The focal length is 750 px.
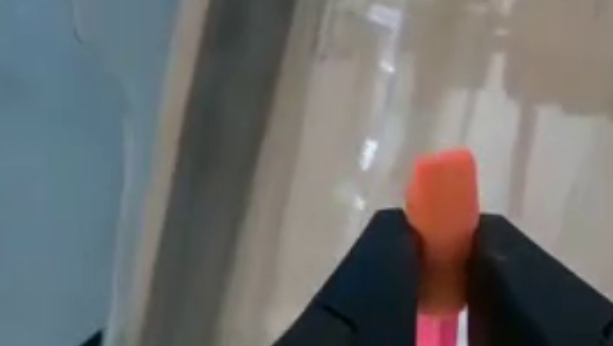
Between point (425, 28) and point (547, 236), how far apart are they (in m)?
0.074

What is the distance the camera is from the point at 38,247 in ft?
4.904

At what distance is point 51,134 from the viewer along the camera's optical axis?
4.624 feet

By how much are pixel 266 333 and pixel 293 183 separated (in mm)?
58

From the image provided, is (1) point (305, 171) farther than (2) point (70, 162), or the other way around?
(2) point (70, 162)

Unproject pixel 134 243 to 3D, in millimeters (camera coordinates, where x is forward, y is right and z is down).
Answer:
(261, -57, 23)

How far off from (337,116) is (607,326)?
174 millimetres

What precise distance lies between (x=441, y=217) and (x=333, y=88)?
0.476 ft

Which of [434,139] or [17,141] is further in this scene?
[17,141]

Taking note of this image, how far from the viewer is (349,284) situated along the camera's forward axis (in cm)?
8.0

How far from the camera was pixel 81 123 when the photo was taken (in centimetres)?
138.0

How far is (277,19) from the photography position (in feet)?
0.773

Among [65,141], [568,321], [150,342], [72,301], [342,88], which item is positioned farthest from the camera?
[72,301]

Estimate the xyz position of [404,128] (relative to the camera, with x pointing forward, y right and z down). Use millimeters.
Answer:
(232, 31, -14)

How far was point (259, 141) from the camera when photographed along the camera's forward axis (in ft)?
0.821

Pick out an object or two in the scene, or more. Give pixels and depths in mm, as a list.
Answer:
- pink pencil (434, 307): 75 mm

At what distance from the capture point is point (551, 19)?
207 millimetres

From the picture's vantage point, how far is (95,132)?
1375 millimetres
